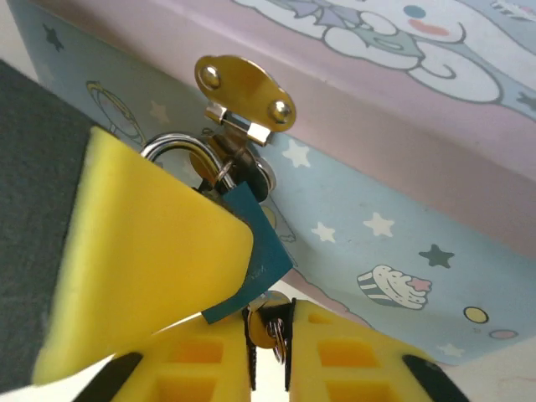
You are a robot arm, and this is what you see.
The left/right gap between the gripper fingers and the padlock at (260, 251) measures 3 mm left.
Between the tin at (377, 209) and the key at (268, 335), the end effector is closest to the key.
From the hand camera's perspective, the padlock at (260, 251) is offset from the gripper centerline by 26 mm up.
